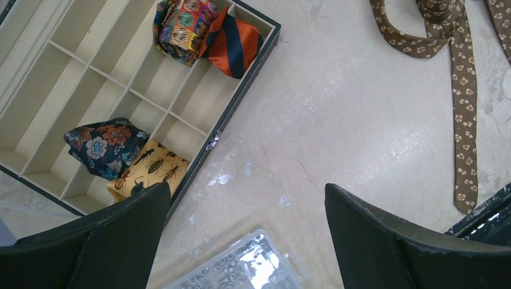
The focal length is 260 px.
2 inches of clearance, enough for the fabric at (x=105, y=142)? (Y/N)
N
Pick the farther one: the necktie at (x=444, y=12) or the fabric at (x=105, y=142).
the necktie
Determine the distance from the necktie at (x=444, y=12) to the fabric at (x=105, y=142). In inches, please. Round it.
19 inches
